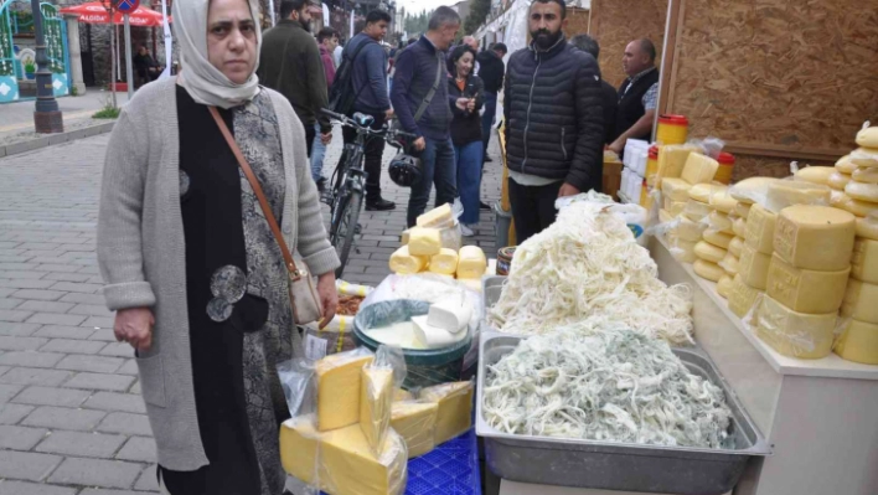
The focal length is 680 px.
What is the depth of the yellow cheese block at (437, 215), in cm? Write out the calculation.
Edges: (415, 226), (453, 211)
True size ≈ 24.5 cm
Size in the image = √((453 - 415)² + (226 - 211)²) = 41 px
Distance from the camera = focal length · true size / size in the image = 680 · 24.5 / 41 = 406.3 cm
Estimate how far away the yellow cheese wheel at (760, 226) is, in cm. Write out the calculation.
Edges: (762, 207), (757, 251)
True size ≈ 13.7 cm
Size in the image = √((762 - 757)² + (251 - 207)²) = 44 px
Distance from the camera = focal length · true size / size in the image = 680 · 13.7 / 44 = 211.7 cm
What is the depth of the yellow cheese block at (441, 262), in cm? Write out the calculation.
Edges: (429, 261), (457, 266)
True size ≈ 14.8 cm
Size in the image = √((457 - 429)² + (266 - 261)²) = 28 px
Distance from the camera = focal length · true size / size in the image = 680 · 14.8 / 28 = 359.4 cm
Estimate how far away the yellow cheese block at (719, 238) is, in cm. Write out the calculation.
Edges: (702, 234), (730, 241)
True size ≈ 10.7 cm
Size in the image = √((730 - 702)² + (241 - 234)²) = 29 px
Distance from the camera = focal length · true size / size in the image = 680 · 10.7 / 29 = 250.9 cm
